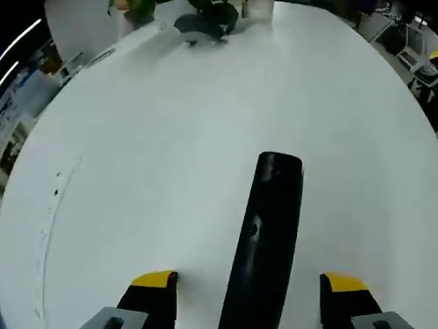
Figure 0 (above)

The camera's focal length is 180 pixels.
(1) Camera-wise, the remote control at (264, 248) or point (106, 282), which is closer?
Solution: the remote control at (264, 248)
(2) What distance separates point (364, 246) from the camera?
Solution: 11.3 centimeters
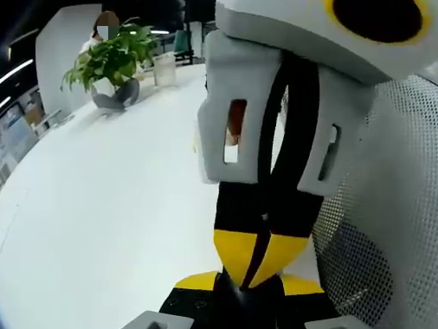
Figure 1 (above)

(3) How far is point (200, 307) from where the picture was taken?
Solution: 6.3 centimeters
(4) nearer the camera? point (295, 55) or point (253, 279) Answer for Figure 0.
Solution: point (253, 279)
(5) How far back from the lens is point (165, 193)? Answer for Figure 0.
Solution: 17.5 centimeters
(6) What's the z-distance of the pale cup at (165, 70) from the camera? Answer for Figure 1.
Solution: 60.4 centimeters
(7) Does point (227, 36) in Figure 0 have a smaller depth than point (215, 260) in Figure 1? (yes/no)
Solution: no
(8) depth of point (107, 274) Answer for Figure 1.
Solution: 13.3 centimeters
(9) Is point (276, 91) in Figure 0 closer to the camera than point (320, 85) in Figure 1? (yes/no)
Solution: no
